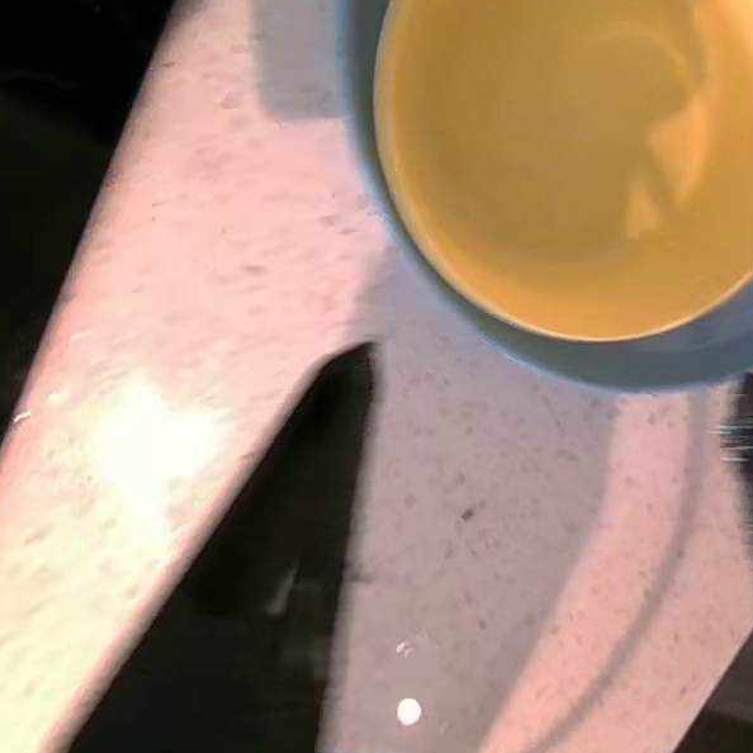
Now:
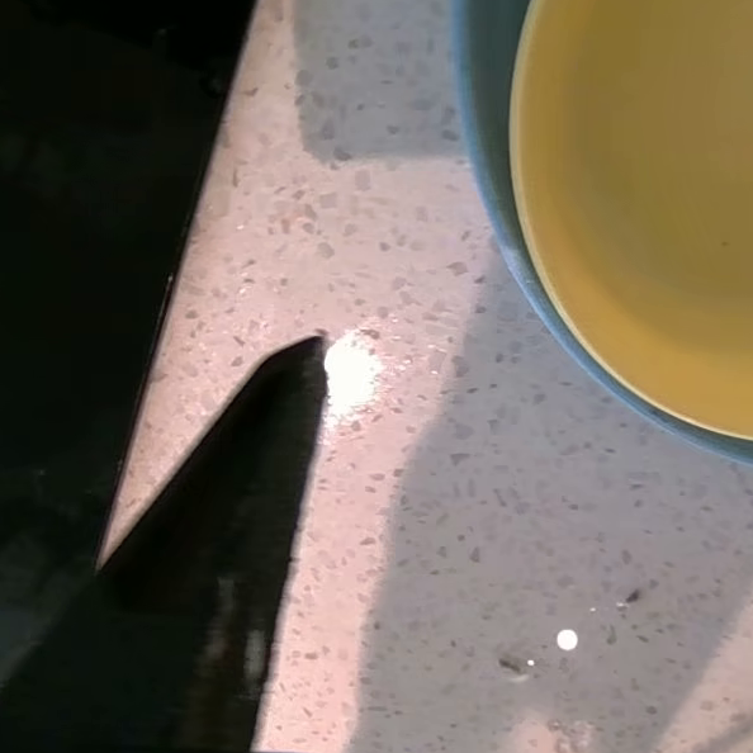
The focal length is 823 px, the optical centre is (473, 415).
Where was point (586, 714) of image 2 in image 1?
[426, 628]
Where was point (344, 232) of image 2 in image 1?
[237, 185]
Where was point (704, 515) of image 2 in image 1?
[522, 442]
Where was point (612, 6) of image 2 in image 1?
[449, 29]
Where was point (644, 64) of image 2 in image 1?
[472, 74]
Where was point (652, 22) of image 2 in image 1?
[477, 44]
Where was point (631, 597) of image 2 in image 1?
[465, 515]
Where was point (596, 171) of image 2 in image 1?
[436, 149]
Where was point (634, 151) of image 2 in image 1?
[465, 138]
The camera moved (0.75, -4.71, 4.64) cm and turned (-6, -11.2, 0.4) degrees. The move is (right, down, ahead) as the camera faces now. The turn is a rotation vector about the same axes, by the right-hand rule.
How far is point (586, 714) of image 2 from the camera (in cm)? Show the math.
In image 1: (426, 628)
Lens distortion: small
Corrected for the turn = (426, 628) rotated by (6, 11.2, -0.4) degrees = (588, 539)
Shift in y = 539 - 714 = -175 px
Pixels from centre = 539 - 415 = 124 px
Depth = (focal length * move down - pixels from centre * move ahead) / shift = (823 * (-4.71) - 124 * 4.64) / (-175) = (-3876.33 - 575.36) / (-175) = -4451.69 / (-175) = 25.4 cm
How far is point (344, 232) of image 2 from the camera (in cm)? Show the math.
In image 1: (237, 185)
Lens distortion: small
Corrected for the turn = (237, 185) rotated by (6, 11.2, -0.4) degrees = (397, 100)
Shift in y = 100 - 232 = -132 px
Pixels from centre = 100 - 415 = -315 px
Depth = (focal length * move down - pixels from centre * move ahead) / shift = (823 * (-4.71) - (-315) * 4.64) / (-132) = (-3876.33 - (-1461.6)) / (-132) = -2414.73 / (-132) = 18.3 cm
